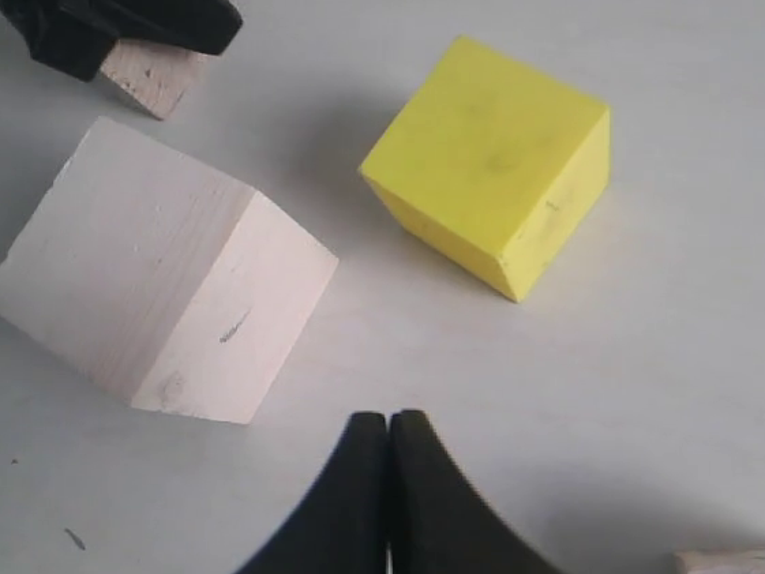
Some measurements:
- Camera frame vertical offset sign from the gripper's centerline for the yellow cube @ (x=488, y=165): up
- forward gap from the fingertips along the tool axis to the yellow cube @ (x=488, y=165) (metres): 0.114
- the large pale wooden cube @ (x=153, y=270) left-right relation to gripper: left
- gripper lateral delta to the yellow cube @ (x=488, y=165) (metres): 0.035 to the right
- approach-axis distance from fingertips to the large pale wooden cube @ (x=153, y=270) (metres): 0.110
